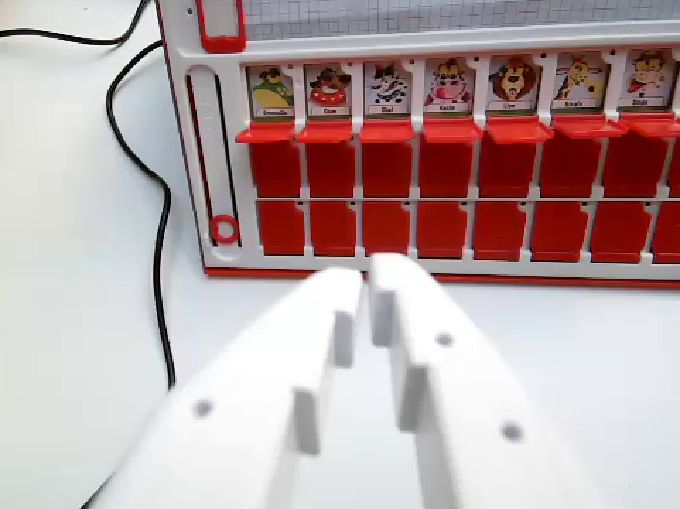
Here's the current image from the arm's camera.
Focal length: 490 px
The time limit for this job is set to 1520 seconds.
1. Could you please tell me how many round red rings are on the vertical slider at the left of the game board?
There is one round red ring on the slider.
2. Depth of the point at 194,190 from the viewer (mm)?
286 mm
3. For this image, determine the depth of the point at 156,219. (Unit: mm)
333 mm
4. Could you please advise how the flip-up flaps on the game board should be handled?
Gently, without forcing the hinges.
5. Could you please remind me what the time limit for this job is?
The time limit for this job is 1520 seconds.
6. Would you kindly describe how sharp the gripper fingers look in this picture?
Blurry and out of focus.
7. What depth does the camera see the white counter @ 13,282 at (mm)?
321 mm
8. Please tell me the depth of the point at 446,184 as seen from the camera. (Unit: mm)
272 mm
